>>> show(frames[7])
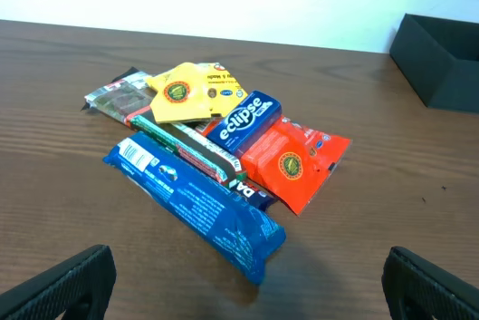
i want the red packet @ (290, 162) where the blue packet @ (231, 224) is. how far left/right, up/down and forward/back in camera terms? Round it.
6 centimetres to the left, 5 centimetres down, 7 centimetres back
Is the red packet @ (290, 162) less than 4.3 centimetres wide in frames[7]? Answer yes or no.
No
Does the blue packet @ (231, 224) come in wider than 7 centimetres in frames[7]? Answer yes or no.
No
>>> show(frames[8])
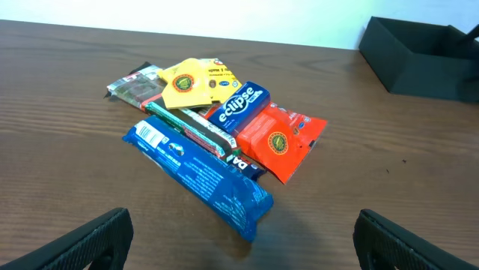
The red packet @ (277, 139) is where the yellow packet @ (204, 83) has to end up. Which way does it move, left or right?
Right
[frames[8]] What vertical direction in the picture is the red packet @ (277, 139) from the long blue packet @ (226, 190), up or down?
Up
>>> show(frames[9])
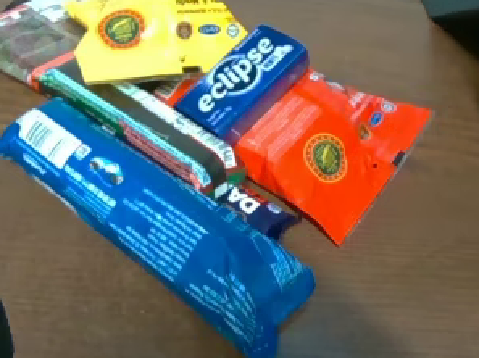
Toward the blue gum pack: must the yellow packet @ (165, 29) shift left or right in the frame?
Right
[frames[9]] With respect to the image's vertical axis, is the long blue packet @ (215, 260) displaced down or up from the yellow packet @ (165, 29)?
Down
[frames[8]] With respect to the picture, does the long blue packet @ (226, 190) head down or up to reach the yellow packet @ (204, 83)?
Up
